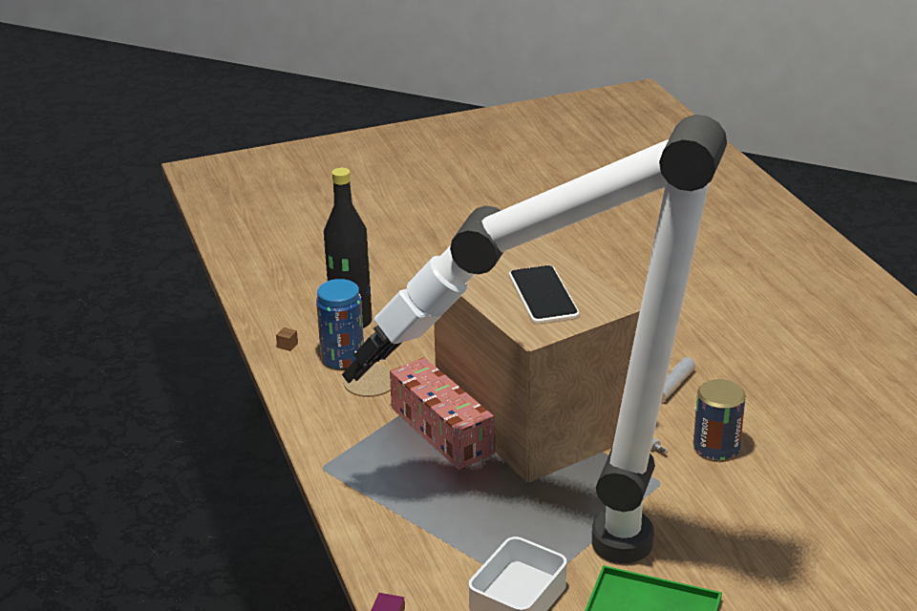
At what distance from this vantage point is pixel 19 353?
3843 mm

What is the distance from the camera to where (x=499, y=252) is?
195.1 cm

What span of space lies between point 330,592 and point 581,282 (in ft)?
3.664

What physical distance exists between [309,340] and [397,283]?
243mm

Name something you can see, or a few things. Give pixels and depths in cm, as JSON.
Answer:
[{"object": "phone", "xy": [543, 294], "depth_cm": 222.2}, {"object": "can", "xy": [718, 419], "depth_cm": 222.5}]

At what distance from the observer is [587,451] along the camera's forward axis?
227.6 cm

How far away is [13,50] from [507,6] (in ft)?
6.690

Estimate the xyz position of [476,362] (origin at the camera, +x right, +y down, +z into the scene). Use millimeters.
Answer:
(28, 89, 2264)

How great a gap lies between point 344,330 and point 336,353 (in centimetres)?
4.9

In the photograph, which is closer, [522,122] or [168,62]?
[522,122]

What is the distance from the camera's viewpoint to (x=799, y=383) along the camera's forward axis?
8.017ft

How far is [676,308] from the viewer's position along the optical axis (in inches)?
73.09

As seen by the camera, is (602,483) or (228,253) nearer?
(602,483)

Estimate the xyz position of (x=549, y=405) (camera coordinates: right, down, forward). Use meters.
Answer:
(0.137, 0.150, 2.181)

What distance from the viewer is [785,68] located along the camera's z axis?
4.554 m

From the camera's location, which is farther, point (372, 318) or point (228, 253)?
point (228, 253)

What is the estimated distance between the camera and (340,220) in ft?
8.208

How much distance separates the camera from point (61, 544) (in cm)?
320.0
